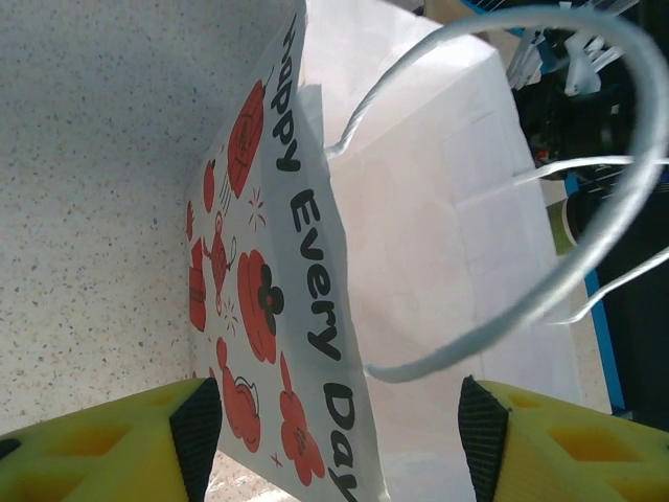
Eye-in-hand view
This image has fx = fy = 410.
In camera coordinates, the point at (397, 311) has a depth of 0.301 m.
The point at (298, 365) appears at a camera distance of 0.165 m.
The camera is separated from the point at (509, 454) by 0.069 m.
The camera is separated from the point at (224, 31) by 0.434 m.
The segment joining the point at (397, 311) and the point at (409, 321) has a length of 0.014 m.
